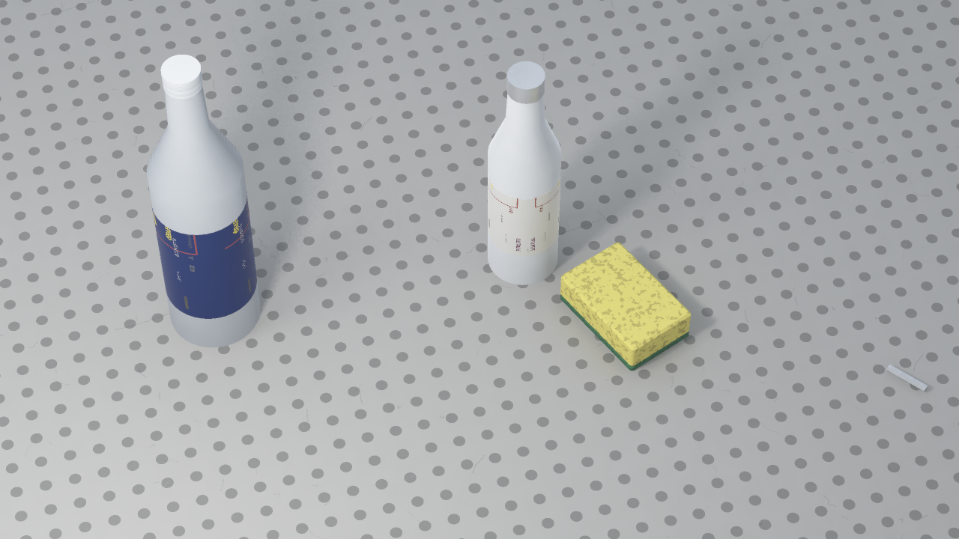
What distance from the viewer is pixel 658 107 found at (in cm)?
223.4

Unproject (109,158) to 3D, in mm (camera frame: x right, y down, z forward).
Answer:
(-328, -99, 2198)

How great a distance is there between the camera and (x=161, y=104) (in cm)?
223.8

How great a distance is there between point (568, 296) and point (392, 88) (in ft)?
0.962

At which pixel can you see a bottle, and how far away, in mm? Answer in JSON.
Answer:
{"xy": [524, 183], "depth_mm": 2004}

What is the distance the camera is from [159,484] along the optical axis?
1986 mm

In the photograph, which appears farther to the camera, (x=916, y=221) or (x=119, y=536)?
(x=916, y=221)

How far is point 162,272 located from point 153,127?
9.00 inches

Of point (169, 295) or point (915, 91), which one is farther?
point (915, 91)

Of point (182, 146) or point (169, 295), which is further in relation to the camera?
point (169, 295)

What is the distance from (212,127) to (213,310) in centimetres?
18.6

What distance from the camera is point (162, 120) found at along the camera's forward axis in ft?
7.304

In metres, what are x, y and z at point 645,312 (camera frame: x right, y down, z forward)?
(0.137, 0.036, 2.052)

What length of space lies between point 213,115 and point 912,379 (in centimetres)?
66.5

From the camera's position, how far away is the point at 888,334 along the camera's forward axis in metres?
2.077

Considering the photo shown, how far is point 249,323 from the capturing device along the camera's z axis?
207.1 cm

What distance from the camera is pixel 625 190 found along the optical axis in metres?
2.174

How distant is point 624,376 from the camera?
80.74 inches

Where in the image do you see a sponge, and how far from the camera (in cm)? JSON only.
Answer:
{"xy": [625, 306], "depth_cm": 205.6}
